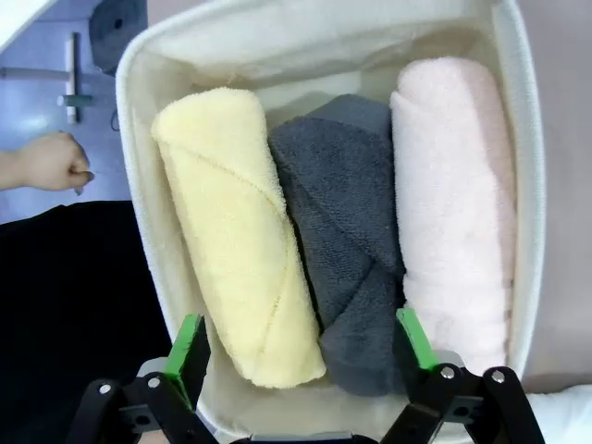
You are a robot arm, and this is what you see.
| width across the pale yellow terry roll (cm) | 6.5 |
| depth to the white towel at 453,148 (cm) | 15.2 |
